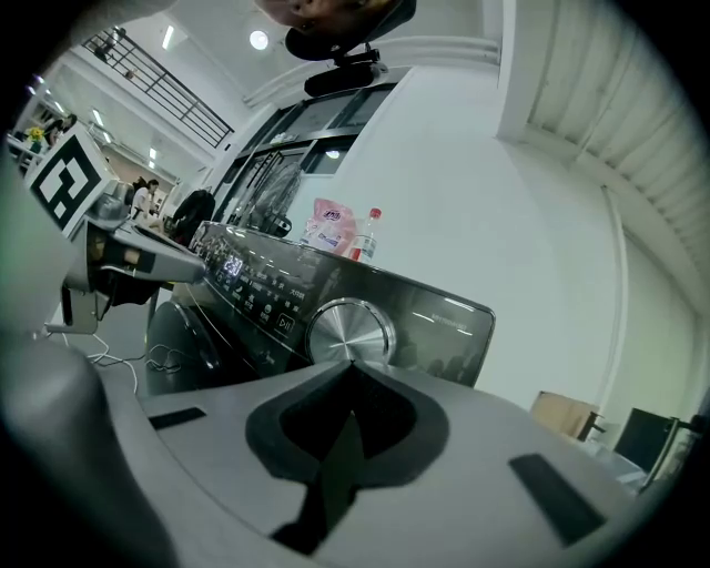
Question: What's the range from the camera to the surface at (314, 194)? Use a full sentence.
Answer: The distance between the lens and the surface at (314, 194) is 1.739m.

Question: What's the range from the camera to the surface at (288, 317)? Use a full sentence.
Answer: The distance between the lens and the surface at (288, 317) is 0.138m.

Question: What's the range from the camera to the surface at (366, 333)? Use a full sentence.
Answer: The distance between the lens and the surface at (366, 333) is 0.118m.

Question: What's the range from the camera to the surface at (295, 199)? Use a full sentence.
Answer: The distance between the lens and the surface at (295, 199) is 1.837m.

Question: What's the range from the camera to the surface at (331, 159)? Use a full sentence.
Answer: The distance between the lens and the surface at (331, 159) is 1.895m.

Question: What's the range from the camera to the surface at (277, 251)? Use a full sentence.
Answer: The distance between the lens and the surface at (277, 251) is 0.162m.

